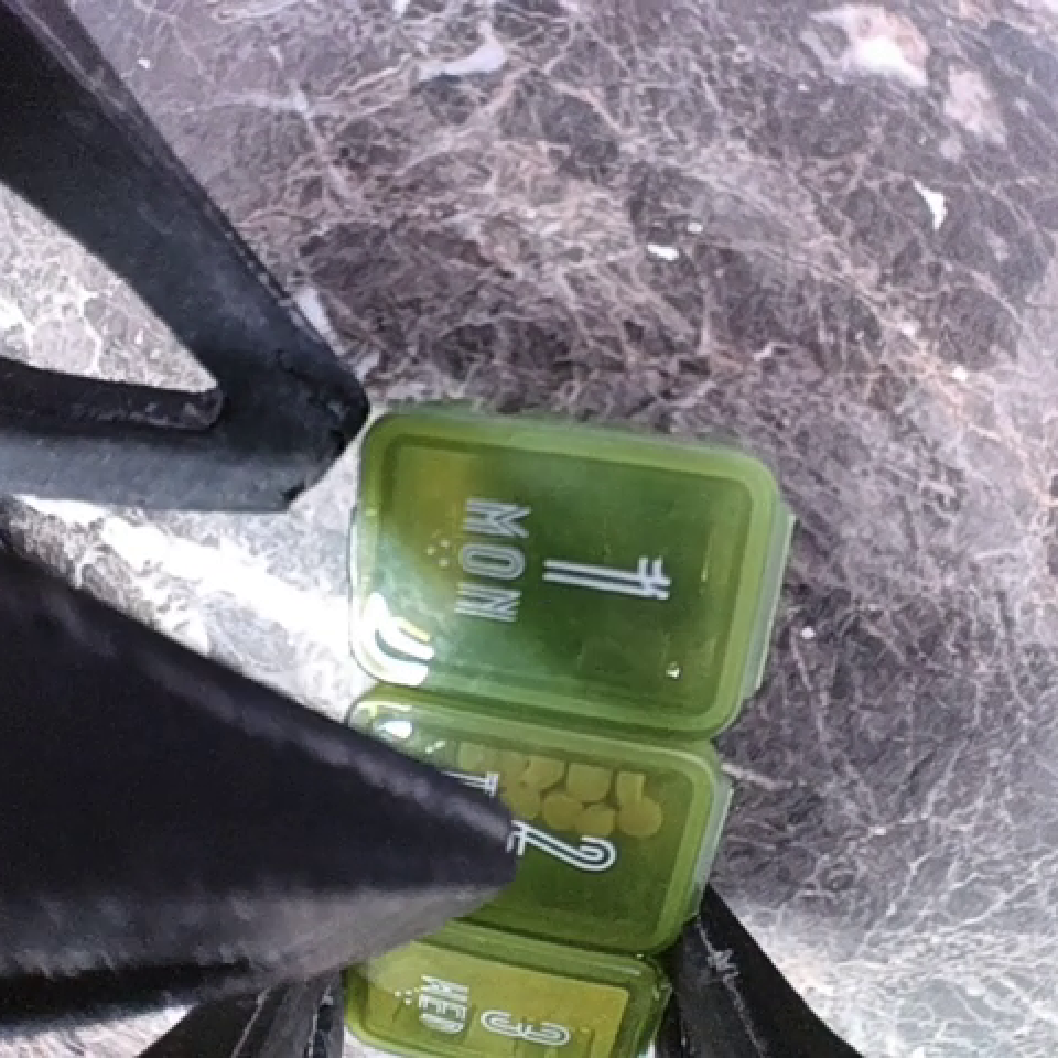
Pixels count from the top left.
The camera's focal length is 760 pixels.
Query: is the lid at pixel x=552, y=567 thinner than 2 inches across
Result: Yes
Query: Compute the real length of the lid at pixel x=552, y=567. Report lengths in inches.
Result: About 1.6 inches
